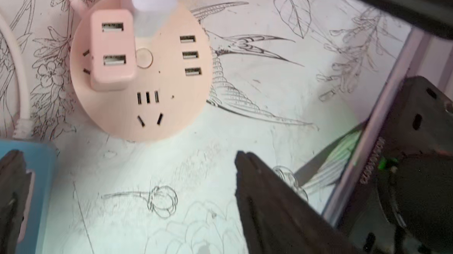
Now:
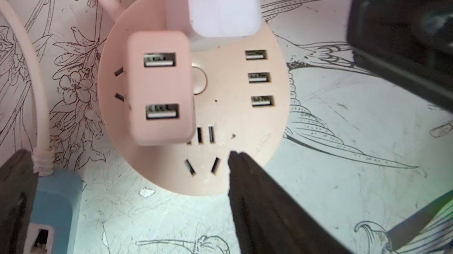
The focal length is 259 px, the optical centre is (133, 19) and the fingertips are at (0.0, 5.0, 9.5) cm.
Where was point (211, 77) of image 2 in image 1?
[155, 55]
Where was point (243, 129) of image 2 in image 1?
[180, 92]
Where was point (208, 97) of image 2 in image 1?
[154, 69]
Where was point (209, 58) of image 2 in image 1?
[153, 41]
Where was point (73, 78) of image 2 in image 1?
[49, 66]
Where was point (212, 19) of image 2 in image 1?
[146, 0]
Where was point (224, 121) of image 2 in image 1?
[165, 86]
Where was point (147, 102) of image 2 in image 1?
[104, 53]
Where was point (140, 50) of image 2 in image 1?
[99, 21]
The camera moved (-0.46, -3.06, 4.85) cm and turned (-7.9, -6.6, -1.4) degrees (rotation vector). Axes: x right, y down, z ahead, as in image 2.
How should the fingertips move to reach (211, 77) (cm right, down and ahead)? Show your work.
In image 1: (155, 55)
Lens distortion: small
Corrected for the turn = (155, 55) rotated by (7.9, 6.6, 1.4) degrees = (185, 20)
Shift in y = 20 - 77 = -57 px
Pixels from centre = 20 - 19 = 1 px
Depth = (focal length × move down - pixels from centre × move ahead) / shift = (259 × (-3.06) - 1 × 4.85) / (-57) = (-792.54 - 4.85) / (-57) = -797.39 / (-57) = 14.0 cm
Right of the camera ≈ 4.2 cm
Down from the camera ≈ 2.9 cm
Offset = (right, down, depth) - fingertips = (4.2, 2.9, 14.0) - (0.0, 5.0, 9.5) = (4.2, -2.1, 4.5) cm
Between the fingers? no
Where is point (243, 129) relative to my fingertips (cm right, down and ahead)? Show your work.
In image 1: (180, 92)
Lens distortion: small
Corrected for the turn = (180, 92) rotated by (7.9, 6.6, 1.4) degrees = (208, 58)
Shift in y = 58 - 129 = -71 px
Pixels from centre = 58 - 19 = 39 px
Depth = (focal length × move down - pixels from centre × move ahead) / shift = (259 × (-3.06) - 39 × 4.85) / (-71) = (-792.54 - 189.15) / (-71) = -981.69 / (-71) = 13.8 cm
Right of the camera ≈ 5.9 cm
Down from the camera ≈ 5.5 cm
Offset = (right, down, depth) - fingertips = (5.9, 5.5, 13.8) - (0.0, 5.0, 9.5) = (5.9, 0.5, 4.3) cm
Between the fingers? no
